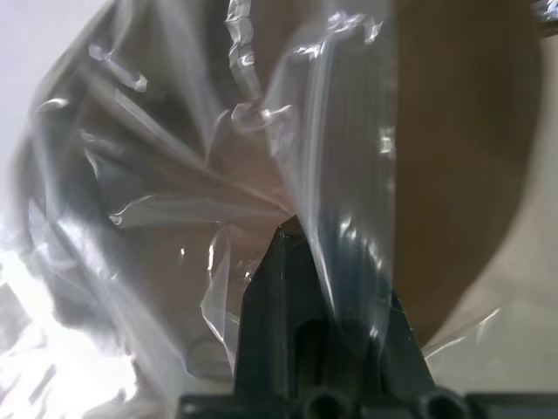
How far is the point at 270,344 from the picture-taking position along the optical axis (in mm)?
57

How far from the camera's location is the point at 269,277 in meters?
0.067

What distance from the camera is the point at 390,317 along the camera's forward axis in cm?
6.3

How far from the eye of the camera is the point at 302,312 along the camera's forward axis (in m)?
0.061

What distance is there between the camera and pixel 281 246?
0.072m

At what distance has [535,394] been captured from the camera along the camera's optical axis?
0.136ft

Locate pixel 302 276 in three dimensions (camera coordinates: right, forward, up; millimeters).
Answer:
(5, 67, -13)

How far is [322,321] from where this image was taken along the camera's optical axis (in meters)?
0.063

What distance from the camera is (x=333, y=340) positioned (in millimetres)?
64

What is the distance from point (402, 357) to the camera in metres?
0.061

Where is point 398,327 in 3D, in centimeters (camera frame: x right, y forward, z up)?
(2.2, 6.2, -2.1)

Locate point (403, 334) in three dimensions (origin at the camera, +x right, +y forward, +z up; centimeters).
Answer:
(2.3, 6.1, -2.2)
